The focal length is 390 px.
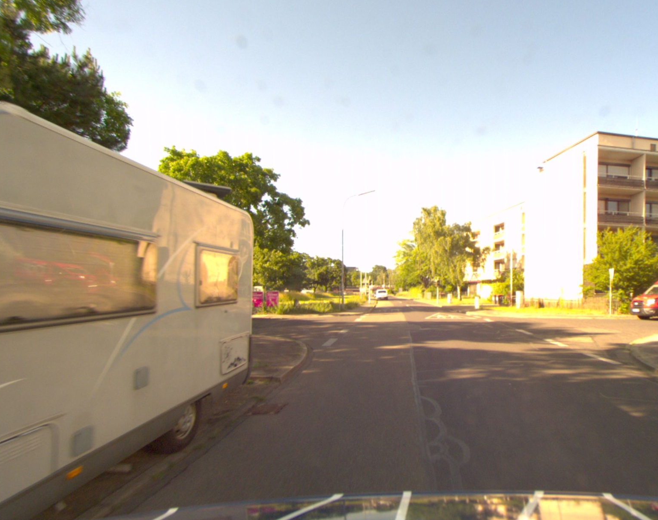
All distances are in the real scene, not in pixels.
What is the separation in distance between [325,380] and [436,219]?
143 feet

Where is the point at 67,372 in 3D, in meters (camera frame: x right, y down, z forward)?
(-1.56, 0.71, 2.75)

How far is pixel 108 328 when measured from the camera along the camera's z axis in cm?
317

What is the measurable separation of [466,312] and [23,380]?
91.5ft

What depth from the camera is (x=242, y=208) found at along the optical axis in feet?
101

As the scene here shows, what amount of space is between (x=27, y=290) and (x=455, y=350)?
9207 mm

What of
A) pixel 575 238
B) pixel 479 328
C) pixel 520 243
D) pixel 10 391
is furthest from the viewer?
pixel 520 243

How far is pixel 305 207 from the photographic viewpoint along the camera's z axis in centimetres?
3405

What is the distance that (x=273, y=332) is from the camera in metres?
15.9

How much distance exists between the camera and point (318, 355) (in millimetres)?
10492

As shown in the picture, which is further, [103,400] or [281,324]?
[281,324]

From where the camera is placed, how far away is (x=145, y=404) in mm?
3462

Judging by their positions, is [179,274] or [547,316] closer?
[179,274]

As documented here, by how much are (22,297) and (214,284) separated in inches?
94.2

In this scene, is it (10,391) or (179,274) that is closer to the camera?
(10,391)

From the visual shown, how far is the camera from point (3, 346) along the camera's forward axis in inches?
95.5

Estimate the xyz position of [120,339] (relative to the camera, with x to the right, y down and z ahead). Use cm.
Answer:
(-145, 60, 316)

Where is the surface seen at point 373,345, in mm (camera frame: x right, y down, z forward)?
(1474, 2616, 11712)

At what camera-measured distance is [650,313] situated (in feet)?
54.8

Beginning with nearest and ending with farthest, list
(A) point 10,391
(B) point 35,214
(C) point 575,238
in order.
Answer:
(A) point 10,391 → (B) point 35,214 → (C) point 575,238

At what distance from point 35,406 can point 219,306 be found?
244 centimetres

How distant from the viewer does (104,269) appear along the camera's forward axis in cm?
317

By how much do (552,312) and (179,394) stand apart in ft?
80.5
